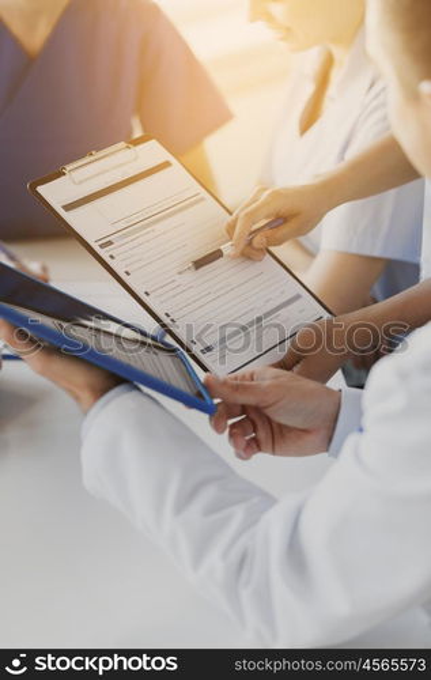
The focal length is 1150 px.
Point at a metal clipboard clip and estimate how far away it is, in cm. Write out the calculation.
Position in the image: (99, 162)
Opposite edges: (63, 173), (135, 148)
Span in pixels = √((135 - 63)² + (173 - 148)²) = 76 px
Physical span ≈ 9.1 cm
Depth = focal length × physical span / span in pixels = 1150 × 9.1 / 76 = 137.7 cm
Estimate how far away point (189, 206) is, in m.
1.38
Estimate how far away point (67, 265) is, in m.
1.74
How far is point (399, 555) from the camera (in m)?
0.98
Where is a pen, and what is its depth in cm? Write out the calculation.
Position in the image: (229, 248)
Opposite edges: (178, 272), (283, 218)
Span in pixels = √((283 - 178)² + (272 - 218)²) = 118 px
Physical span ≈ 14.0 cm
Depth = focal length × physical span / span in pixels = 1150 × 14.0 / 118 = 136.4 cm
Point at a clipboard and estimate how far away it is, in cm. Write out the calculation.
Position in the image: (102, 246)
Opposite edges: (67, 165), (287, 344)
Span in pixels = √((287 - 67)² + (344 - 165)²) = 284 px
Physical span ≈ 33.4 cm
Depth = focal length × physical span / span in pixels = 1150 × 33.4 / 284 = 135.2 cm
